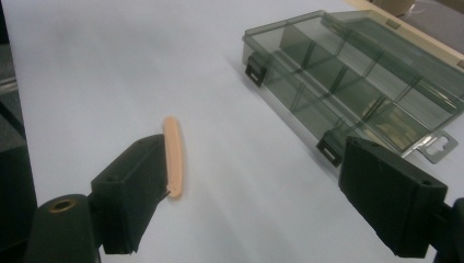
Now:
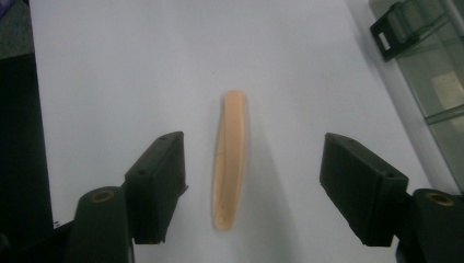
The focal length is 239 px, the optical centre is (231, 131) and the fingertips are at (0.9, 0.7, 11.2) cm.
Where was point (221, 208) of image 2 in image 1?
[171, 183]
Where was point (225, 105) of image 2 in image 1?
[164, 124]
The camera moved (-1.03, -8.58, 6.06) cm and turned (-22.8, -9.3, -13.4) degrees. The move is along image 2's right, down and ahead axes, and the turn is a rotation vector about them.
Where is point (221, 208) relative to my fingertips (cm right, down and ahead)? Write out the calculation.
Match in image 1: (171, 183)
Lens distortion: small
With the camera's turn undone = (171, 183) rotated by (22.8, 9.3, 13.4) degrees = (212, 77)
Parallax in y = 77 - 208 = -131 px
Pixels from centre = 77 - 131 = -54 px
Depth = (focal length × move down - pixels from centre × move ahead) / parallax = (239 × (-8.58) - (-54) × 6.06) / (-131) = (-2050.62 - (-327.24)) / (-131) = -1723.38 / (-131) = 13.2 cm
Right of the camera = (x - centre x) × depth / focal length = (221 - 231) × 13.2 / 239 = -0.6 cm
Down from the camera = (y - centre y) × depth / focal length = (208 - 131) × 13.2 / 239 = 4.3 cm
From the fingertips = (right, down, depth) - fingertips = (-0.6, 4.3, 13.2) - (0.9, 0.7, 11.2) = (-1.5, 3.6, 2.0) cm
Between the fingers? no
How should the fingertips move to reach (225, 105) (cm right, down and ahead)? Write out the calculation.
Match in image 1: (164, 124)
Lens distortion: small
With the camera's turn undone = (164, 124) rotated by (22.8, 9.3, 13.4) degrees = (215, 12)
Parallax in y = 12 - 105 = -93 px
Pixels from centre = 12 - 131 = -119 px
Depth = (focal length × move down - pixels from centre × move ahead) / parallax = (239 × (-8.58) - (-119) × 6.06) / (-93) = (-2050.62 - (-721.14)) / (-93) = -1329.48 / (-93) = 14.3 cm
Right of the camera = (x - centre x) × depth / focal length = (225 - 231) × 14.3 / 239 = -0.4 cm
Down from the camera = (y - centre y) × depth / focal length = (105 - 131) × 14.3 / 239 = -1.6 cm
From the fingertips = (right, down, depth) - fingertips = (-0.4, -1.6, 14.3) - (0.9, 0.7, 11.2) = (-1.3, -2.3, 3.1) cm
Between the fingers? no
